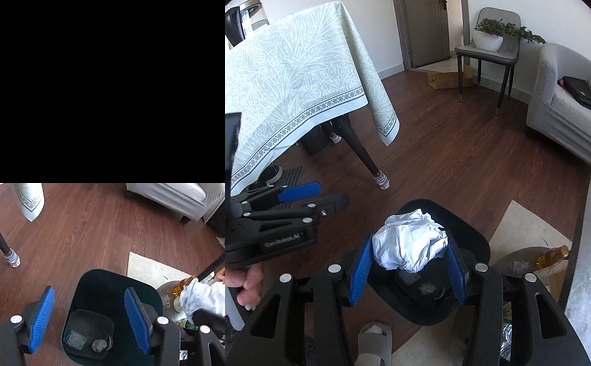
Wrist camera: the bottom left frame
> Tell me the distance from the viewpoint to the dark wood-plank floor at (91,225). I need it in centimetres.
about 81.5 cm
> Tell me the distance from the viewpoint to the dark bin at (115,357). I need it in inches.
about 18.7 in
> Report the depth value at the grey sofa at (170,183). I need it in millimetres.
about 845 mm
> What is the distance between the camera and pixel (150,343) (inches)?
about 2.8 in
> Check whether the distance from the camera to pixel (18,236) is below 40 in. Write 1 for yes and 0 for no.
1
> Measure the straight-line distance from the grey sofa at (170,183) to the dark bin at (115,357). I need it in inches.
about 40.4 in
